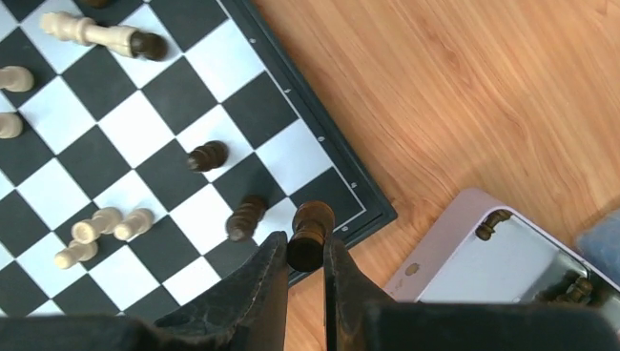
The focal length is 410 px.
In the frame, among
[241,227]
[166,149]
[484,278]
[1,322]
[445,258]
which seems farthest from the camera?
[484,278]

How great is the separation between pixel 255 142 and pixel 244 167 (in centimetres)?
1.7

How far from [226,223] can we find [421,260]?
129 millimetres

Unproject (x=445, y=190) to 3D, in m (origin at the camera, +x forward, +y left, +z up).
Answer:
(0.276, -0.093, -0.010)

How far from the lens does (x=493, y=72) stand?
0.262 m

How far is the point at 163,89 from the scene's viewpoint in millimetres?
254

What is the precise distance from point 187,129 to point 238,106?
0.036 meters

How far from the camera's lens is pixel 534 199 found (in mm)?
274

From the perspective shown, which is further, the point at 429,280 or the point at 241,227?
the point at 429,280

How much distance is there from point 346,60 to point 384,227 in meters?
0.115

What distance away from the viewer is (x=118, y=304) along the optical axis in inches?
11.09

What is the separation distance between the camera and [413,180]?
0.276 meters

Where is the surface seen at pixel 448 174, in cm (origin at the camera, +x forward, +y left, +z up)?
(27.4, -9.4, 0.1)

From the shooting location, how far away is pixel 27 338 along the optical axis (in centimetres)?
3.3

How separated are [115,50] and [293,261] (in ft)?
0.580

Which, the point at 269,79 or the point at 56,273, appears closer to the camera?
the point at 269,79

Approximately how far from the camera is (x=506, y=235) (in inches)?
10.96

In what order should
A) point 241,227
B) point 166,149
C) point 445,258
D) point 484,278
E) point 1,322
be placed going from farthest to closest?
point 484,278 → point 166,149 → point 445,258 → point 241,227 → point 1,322

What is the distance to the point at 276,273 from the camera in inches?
4.03

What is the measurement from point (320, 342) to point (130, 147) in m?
0.192

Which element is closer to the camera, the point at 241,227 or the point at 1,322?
the point at 1,322

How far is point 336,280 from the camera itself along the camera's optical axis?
0.312ft

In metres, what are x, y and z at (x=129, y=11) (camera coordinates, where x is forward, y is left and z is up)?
(0.248, 0.106, 0.096)
